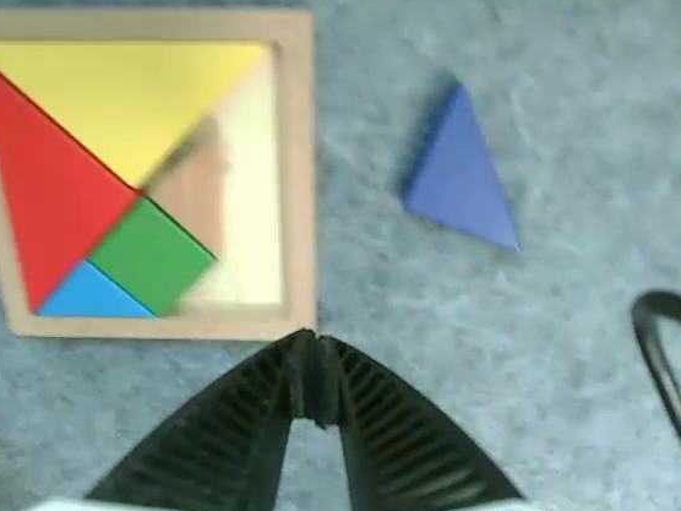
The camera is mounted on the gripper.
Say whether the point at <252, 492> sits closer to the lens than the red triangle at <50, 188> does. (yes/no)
yes
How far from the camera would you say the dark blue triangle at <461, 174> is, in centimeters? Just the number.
18.8
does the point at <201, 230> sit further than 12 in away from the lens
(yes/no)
no
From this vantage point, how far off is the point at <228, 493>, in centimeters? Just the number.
8.2
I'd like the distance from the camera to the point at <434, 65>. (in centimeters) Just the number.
18.3
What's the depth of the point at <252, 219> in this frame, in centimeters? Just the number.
20.5
